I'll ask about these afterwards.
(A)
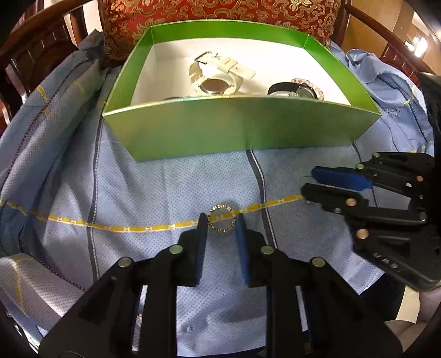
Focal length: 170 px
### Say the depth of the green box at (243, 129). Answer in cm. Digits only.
13.3

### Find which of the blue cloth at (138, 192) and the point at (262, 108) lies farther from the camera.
blue cloth at (138, 192)

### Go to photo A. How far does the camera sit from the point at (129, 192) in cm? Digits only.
13.9

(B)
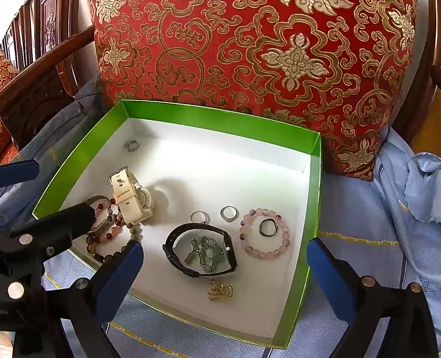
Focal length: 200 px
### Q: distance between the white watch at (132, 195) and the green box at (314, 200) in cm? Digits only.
16.5

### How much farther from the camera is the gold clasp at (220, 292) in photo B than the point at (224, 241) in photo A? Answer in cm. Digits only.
3.5

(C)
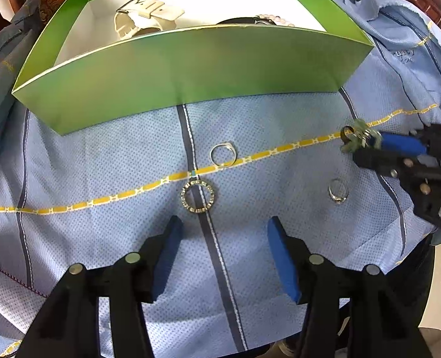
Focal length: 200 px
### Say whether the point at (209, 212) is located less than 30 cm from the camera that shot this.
Yes.

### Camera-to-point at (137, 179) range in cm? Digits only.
13.2

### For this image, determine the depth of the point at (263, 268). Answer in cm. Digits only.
11.9

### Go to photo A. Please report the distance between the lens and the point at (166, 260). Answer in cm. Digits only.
6.9

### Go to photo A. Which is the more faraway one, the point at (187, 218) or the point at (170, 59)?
point at (170, 59)

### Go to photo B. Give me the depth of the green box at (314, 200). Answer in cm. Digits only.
15.3

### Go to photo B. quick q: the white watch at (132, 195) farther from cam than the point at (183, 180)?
No.

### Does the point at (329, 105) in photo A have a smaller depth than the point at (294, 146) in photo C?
Yes.

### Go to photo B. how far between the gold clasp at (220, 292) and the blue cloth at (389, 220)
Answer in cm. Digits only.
22.7

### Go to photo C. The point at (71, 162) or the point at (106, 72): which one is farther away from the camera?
point at (71, 162)

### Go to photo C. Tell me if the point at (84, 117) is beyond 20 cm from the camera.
No.

